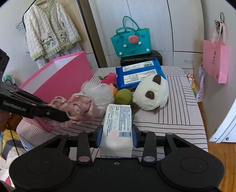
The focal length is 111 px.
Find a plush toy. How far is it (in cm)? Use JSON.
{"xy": [152, 94], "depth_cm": 18.9}
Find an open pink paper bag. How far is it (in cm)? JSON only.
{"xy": [59, 79], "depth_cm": 26.7}
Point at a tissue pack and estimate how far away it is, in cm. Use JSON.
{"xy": [117, 125], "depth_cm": 13.4}
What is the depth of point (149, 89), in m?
0.197
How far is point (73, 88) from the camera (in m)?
0.327
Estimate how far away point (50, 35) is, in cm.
74.5
